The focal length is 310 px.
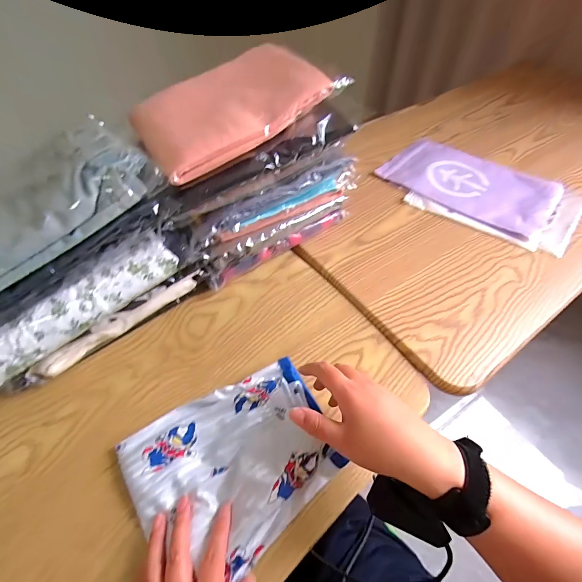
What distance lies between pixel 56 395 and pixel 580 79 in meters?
1.622

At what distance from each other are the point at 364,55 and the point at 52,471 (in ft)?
6.061

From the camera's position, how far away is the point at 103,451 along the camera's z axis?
35.3 centimetres

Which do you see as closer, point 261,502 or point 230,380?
point 261,502

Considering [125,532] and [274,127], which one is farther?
[274,127]

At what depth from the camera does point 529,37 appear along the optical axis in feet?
3.410

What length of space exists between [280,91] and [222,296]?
0.936 ft

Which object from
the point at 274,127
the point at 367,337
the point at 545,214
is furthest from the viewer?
the point at 545,214

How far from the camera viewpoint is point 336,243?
0.541 meters

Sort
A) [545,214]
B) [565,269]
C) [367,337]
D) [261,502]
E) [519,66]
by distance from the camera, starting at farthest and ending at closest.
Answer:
1. [519,66]
2. [545,214]
3. [565,269]
4. [367,337]
5. [261,502]

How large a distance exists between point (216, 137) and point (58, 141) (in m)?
0.188

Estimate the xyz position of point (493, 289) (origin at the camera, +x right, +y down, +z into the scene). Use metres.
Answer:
(0.307, -0.003, 0.476)

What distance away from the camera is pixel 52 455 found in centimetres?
34.8

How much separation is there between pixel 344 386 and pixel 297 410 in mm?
50

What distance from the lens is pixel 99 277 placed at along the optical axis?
1.157ft

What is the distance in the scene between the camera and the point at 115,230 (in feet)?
1.122

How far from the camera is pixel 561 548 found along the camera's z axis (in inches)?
8.79

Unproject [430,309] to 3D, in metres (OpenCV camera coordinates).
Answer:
(0.201, 0.027, 0.452)

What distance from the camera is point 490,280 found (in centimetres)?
48.5

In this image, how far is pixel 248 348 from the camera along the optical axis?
42.7 centimetres

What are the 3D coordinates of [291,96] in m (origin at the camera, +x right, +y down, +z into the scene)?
(0.000, -0.237, 0.383)

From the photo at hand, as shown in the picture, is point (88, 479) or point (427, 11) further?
point (427, 11)

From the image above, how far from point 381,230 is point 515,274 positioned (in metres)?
0.218
